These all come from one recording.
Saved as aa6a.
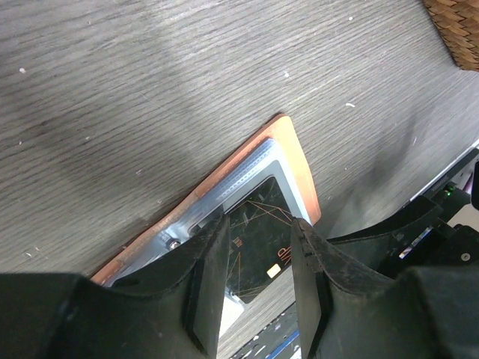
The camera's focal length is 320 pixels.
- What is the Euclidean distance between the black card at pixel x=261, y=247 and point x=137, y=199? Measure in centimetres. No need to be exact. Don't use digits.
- eight centimetres
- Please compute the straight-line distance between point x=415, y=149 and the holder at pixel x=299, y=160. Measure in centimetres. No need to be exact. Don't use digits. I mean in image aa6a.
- seventeen centimetres
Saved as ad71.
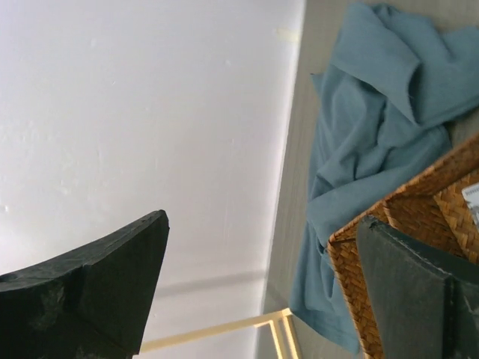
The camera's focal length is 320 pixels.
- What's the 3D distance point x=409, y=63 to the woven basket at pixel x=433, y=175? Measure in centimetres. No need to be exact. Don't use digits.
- ten centimetres
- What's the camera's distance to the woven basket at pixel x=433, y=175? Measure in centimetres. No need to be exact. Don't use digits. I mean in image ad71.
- twenty-seven centimetres
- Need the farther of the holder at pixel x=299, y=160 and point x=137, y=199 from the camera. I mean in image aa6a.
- the holder at pixel x=299, y=160
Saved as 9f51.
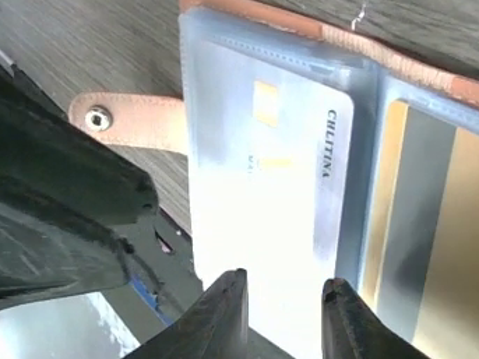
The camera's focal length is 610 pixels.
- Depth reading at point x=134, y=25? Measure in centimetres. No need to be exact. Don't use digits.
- twenty-four centimetres
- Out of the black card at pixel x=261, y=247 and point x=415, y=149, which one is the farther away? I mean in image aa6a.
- point x=415, y=149
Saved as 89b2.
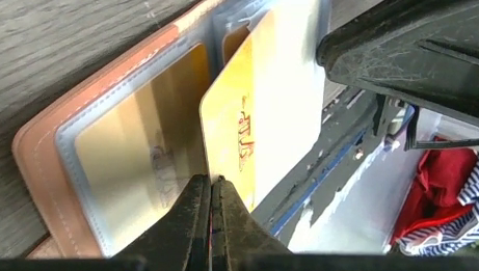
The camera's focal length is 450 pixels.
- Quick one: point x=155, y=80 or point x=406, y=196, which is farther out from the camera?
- point x=406, y=196
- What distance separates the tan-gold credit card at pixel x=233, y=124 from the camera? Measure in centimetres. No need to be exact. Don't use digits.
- fifteen centimetres
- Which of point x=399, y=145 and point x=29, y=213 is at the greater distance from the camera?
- point x=399, y=145
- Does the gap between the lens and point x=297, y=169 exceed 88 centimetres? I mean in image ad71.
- no
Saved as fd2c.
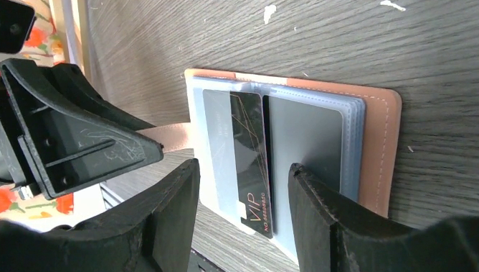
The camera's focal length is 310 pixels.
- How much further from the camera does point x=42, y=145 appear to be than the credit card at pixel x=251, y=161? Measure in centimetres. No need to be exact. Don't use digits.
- four centimetres
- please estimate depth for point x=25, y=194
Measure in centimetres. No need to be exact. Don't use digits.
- twenty-one centimetres
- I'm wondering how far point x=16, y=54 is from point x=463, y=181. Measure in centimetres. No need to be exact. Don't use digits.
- thirty-one centimetres
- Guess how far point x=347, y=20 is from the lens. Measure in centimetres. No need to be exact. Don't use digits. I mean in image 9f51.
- fourteen centimetres
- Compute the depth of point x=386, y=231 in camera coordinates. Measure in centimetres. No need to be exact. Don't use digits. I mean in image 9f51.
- fourteen centimetres
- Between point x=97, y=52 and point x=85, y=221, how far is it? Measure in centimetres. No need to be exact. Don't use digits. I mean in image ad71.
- twenty-seven centimetres
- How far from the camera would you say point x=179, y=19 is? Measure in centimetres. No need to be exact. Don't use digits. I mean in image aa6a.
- eleven centimetres
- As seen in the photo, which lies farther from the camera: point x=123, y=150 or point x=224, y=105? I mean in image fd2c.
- point x=123, y=150
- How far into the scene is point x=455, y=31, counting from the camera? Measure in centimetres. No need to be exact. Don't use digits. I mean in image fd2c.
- nine centimetres
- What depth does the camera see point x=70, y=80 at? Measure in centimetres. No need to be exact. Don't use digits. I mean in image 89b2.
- eleven centimetres
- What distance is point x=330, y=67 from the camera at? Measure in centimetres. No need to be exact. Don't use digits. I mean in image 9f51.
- fourteen centimetres
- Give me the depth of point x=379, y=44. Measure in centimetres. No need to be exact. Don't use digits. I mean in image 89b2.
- seventeen centimetres
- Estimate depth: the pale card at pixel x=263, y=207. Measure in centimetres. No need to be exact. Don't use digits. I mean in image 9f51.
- seventeen centimetres
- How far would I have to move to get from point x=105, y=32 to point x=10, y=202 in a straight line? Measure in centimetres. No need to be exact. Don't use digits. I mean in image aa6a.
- six centimetres
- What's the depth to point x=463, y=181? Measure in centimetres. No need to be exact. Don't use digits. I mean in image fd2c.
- ten centimetres
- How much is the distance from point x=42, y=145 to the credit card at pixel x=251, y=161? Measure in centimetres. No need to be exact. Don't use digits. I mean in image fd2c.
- fifteen centimetres
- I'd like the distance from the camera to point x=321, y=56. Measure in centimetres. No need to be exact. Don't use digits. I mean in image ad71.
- fifty-one centimetres
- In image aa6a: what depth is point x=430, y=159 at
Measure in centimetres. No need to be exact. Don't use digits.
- thirty-three centimetres
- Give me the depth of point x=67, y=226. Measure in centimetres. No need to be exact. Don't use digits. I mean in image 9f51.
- fourteen centimetres
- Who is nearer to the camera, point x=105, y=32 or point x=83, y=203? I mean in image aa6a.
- point x=105, y=32
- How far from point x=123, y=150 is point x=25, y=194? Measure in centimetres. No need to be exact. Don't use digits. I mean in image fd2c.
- seven centimetres
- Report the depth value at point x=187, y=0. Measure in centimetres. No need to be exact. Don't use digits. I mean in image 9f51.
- twenty centimetres
